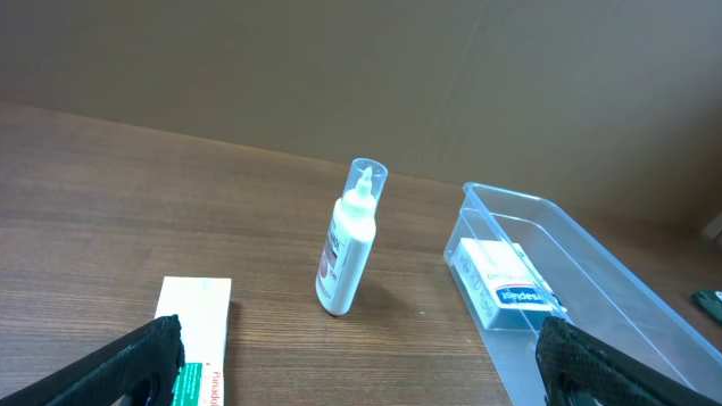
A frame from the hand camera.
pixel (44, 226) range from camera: 328 mm
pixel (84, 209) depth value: 361 mm
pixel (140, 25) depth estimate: 476 mm
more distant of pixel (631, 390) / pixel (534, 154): pixel (534, 154)
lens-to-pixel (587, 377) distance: 75 mm
